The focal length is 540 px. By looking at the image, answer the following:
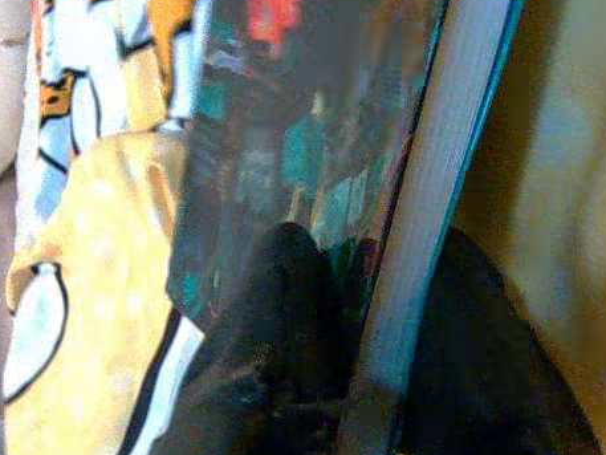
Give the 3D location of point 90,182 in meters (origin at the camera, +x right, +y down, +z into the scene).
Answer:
(-0.095, -0.020, 0.245)

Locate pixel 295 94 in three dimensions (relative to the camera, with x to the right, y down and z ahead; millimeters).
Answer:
(-2, -32, 131)

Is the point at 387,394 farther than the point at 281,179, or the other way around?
the point at 281,179

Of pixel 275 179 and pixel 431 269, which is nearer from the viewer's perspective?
pixel 431 269

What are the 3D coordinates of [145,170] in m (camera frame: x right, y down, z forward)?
(-0.062, -0.022, 0.214)

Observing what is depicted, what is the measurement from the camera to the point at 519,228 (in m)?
0.09

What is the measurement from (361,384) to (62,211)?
24.9 centimetres

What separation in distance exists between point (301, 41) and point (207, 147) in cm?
5.5

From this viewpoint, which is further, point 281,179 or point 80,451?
point 80,451

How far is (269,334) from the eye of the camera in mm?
66

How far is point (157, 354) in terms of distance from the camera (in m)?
0.21

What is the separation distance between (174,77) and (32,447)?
18.1cm

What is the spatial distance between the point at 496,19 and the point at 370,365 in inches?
1.89

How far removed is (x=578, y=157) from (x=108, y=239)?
7.68 inches

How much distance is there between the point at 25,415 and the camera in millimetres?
271

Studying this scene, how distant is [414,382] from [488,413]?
11 mm

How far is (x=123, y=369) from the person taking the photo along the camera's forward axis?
219mm

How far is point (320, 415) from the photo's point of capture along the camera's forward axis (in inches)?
2.59

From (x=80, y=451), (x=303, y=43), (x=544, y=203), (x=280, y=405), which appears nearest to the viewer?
(x=280, y=405)

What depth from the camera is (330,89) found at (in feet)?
0.38

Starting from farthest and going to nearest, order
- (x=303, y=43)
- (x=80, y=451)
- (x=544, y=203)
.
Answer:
(x=80, y=451) > (x=303, y=43) > (x=544, y=203)

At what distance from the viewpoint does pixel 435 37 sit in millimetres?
68

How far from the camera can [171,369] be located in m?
0.20
